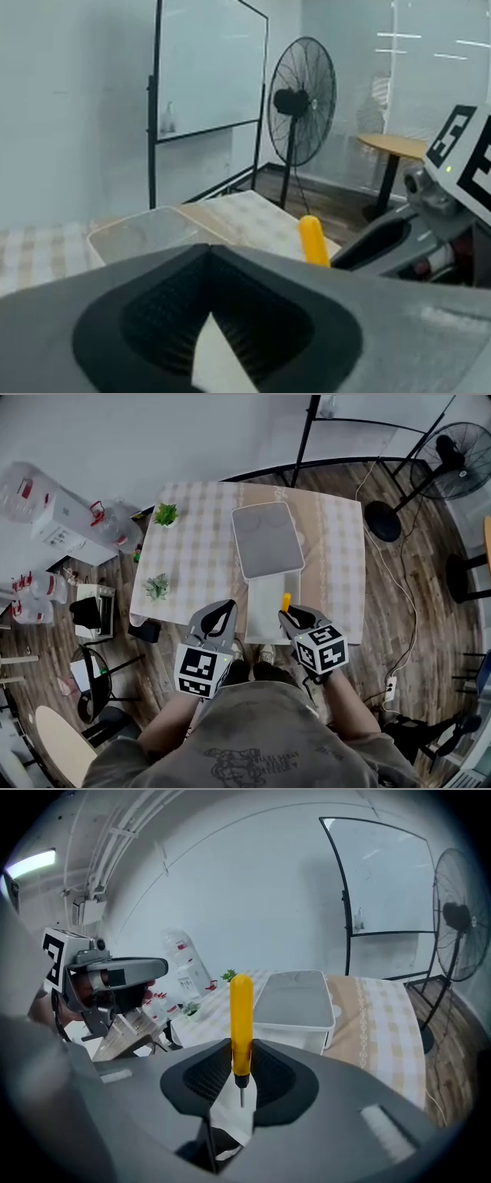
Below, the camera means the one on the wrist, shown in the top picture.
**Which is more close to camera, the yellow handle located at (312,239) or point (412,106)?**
The yellow handle located at (312,239).

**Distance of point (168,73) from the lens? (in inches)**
37.0 inches.

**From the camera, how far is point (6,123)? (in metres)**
0.625 metres.

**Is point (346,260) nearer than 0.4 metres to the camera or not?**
Yes.

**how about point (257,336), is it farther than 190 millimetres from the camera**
No.

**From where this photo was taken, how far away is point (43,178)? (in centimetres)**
84.9 centimetres.

